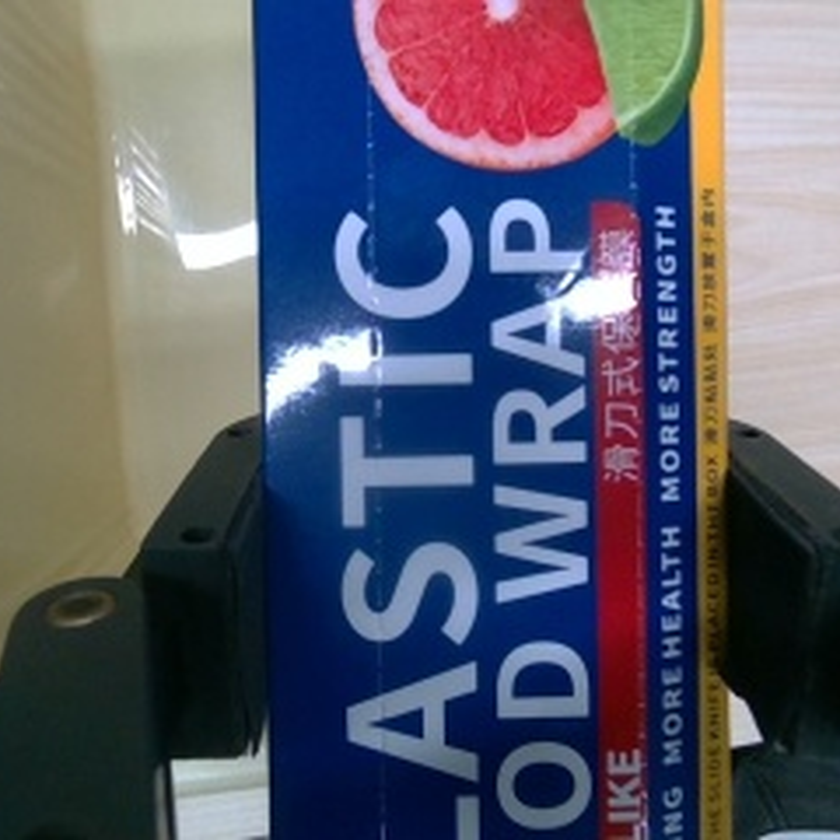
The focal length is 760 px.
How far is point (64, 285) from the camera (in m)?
0.257
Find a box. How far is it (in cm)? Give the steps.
Pixel: (495, 232)
Edges: (266, 421), (721, 415)
Apparent size = √((721 - 266)² + (421 - 415)²) = 455 px
Physical size ≈ 5.0 cm
Depth = focal length × physical size / apparent size = 760 × 5.0 / 455 = 8.4 cm
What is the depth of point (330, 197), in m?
0.081
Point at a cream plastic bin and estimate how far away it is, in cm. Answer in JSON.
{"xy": [50, 145], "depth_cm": 25.3}
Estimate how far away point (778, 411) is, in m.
0.364
